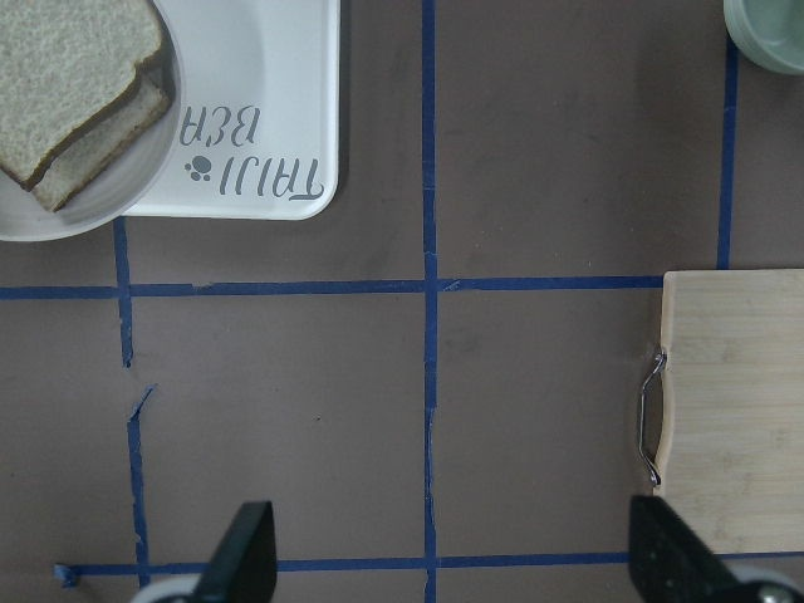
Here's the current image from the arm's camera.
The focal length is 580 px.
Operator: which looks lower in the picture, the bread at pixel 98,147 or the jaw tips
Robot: In the picture, the jaw tips appear lower than the bread at pixel 98,147.
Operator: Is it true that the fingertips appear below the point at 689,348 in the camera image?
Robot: Yes.
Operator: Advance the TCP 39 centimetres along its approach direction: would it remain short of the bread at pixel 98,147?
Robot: No.
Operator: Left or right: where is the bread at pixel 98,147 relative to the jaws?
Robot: Left!
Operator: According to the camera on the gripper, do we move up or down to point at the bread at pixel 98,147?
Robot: It has to go up to point at the bread at pixel 98,147.
